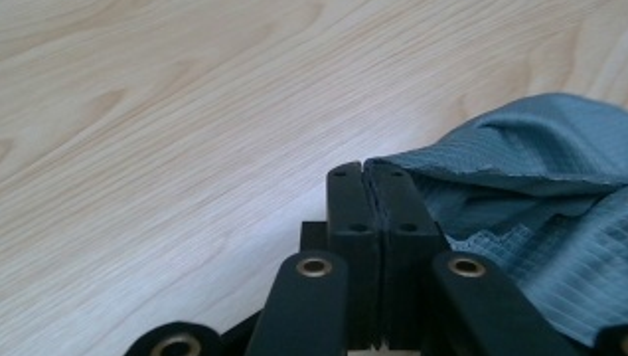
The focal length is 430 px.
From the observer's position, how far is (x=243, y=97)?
0.668 feet

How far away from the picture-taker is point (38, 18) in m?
0.225

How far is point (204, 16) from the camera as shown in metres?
0.233

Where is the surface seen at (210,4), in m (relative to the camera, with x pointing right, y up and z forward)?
(-0.058, 0.096, 0.238)

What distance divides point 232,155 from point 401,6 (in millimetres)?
138

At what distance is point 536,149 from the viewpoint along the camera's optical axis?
158 millimetres

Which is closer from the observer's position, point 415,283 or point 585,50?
point 415,283

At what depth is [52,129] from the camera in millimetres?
189

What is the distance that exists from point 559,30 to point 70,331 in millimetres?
281

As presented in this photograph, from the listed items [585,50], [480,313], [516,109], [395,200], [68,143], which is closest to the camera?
[480,313]

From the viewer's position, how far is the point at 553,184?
13.5 cm

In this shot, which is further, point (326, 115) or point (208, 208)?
point (326, 115)

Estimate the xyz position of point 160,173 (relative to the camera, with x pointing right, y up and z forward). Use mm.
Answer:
(-64, 2, 180)

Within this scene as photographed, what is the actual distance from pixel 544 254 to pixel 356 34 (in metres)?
0.150

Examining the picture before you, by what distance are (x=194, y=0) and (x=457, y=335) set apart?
232mm

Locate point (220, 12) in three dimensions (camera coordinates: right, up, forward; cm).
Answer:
(-5.1, 9.0, 23.5)

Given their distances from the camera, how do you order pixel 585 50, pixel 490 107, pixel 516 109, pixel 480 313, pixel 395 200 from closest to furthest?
1. pixel 480 313
2. pixel 395 200
3. pixel 516 109
4. pixel 490 107
5. pixel 585 50

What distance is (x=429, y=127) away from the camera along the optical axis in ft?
0.658

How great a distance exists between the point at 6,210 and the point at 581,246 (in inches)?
7.98

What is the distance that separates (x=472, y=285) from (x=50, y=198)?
16.6cm

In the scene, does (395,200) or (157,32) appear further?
(157,32)

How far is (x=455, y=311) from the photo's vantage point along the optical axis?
0.063 metres

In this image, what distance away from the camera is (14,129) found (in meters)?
0.187
